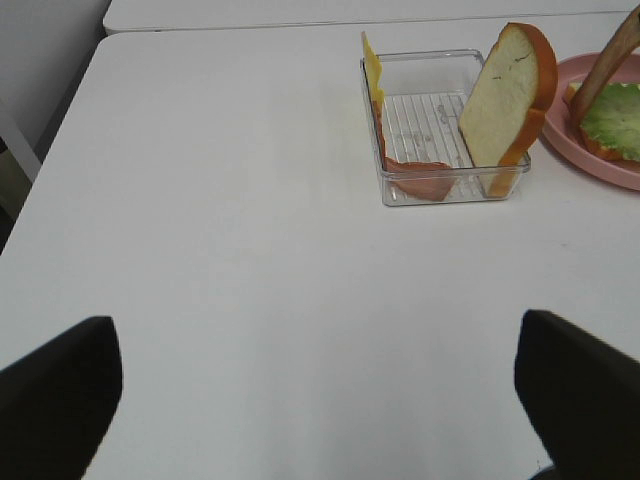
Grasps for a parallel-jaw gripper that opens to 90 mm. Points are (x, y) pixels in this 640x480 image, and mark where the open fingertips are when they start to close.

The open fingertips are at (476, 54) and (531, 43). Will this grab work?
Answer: Yes

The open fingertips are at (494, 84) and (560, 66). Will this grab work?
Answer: Yes

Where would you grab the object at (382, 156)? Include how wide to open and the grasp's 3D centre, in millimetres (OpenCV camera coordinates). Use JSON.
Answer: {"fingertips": [[364, 159], [391, 157]], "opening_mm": 28, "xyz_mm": [60, -60, 498]}

